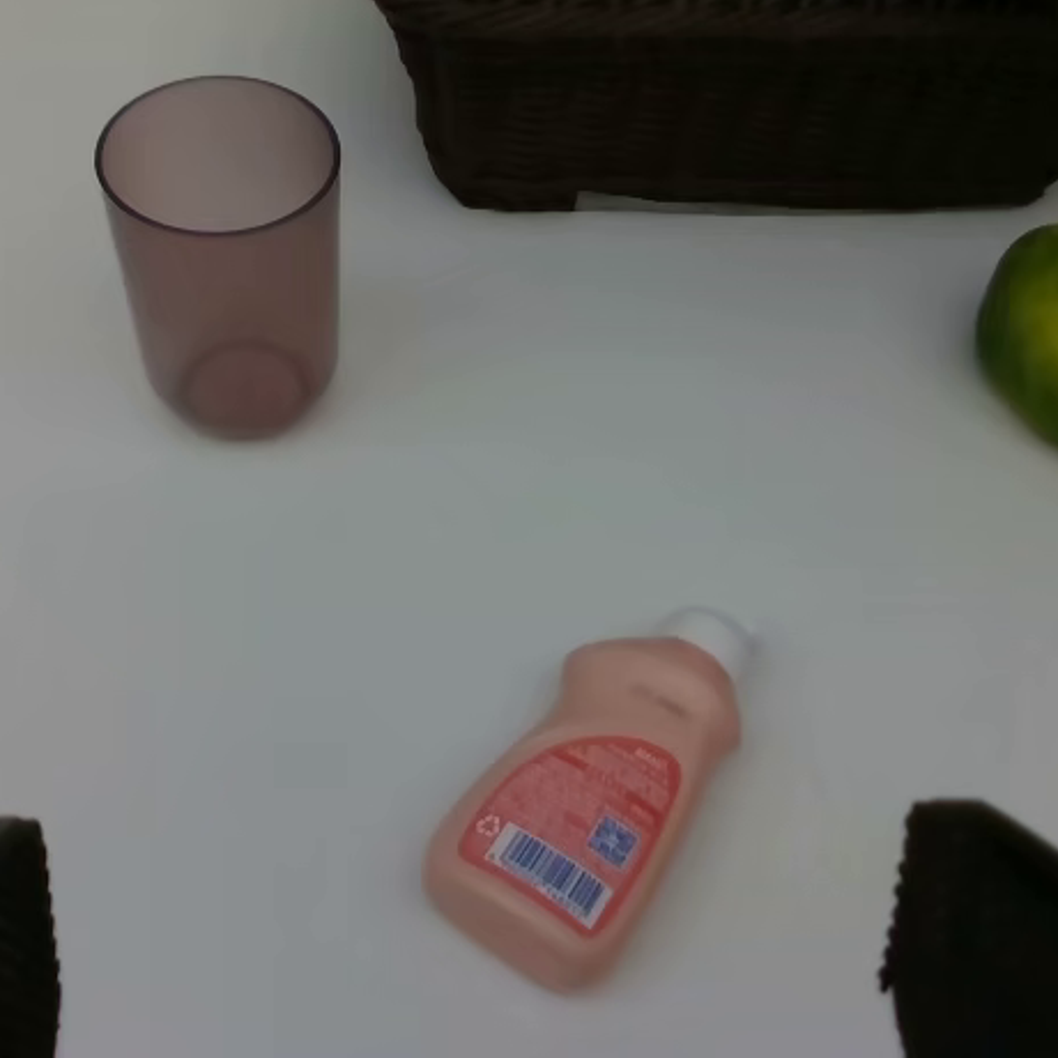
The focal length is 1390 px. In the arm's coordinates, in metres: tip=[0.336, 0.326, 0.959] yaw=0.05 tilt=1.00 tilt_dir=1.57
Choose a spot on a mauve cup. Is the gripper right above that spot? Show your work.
Mauve cup: pixel (219, 166)
Spot straight below the gripper: below the image
Gap right in the image ≈ -0.052 m
Gap up in the image ≈ 0.292 m
Image right, in the arm's axes = (cos(yaw), sin(yaw)) = (cos(0.05), sin(0.05)) = (0.999, 0.050)
Image up, in the arm's axes = (-sin(yaw), cos(yaw)) = (-0.050, 0.999)
Move = gap right × image right + gap up × image up = -0.052 × (0.999, 0.050) + 0.292 × (-0.050, 0.999) = (-0.067, 0.289) m
New position = tip + move = (0.336, 0.326) + (-0.067, 0.289) = (0.269, 0.615) m
Distance to move = √((-0.067)² + 0.289²) = 0.297 m
Lined up (within 0.02 m)? 0.297 ≥ 0.02, so no
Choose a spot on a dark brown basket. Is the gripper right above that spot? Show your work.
Dark brown basket: pixel (675, 79)
Spot straight below the gripper: below the image
Gap right in the image ≈ 0.095 m
Gap up in the image ≈ 0.340 m
Image right, in the arm's axes = (cos(yaw), sin(yaw)) = (cos(0.05), sin(0.05)) = (0.999, 0.050)
Image up, in the arm's axes = (-sin(yaw), cos(yaw)) = (-0.050, 0.999)
Move = gap right × image right + gap up × image up = 0.095 × (0.999, 0.050) + 0.340 × (-0.050, 0.999) = (0.078, 0.344) m
New position = tip + move = (0.336, 0.326) + (0.078, 0.344) = (0.414, 0.670) m
Distance to move = √(0.078² + 0.344²) = 0.353 m
Lined up (within 0.02 m)? 0.353 ≥ 0.02, so no
